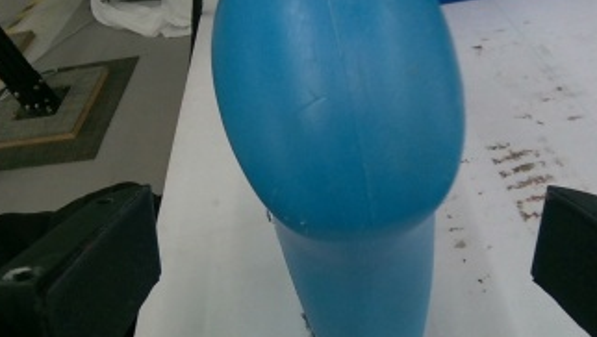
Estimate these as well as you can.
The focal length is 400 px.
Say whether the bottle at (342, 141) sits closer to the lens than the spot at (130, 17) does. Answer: Yep
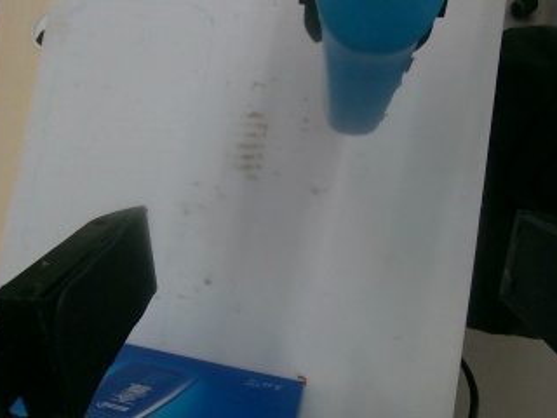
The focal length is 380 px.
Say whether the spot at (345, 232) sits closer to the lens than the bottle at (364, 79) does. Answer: Nope
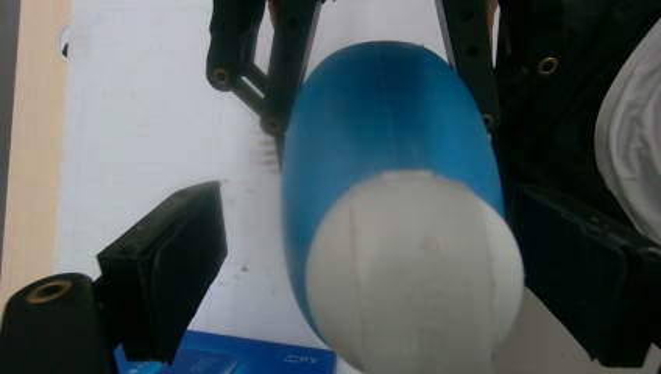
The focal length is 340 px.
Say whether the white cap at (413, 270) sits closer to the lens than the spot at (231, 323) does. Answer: Yep
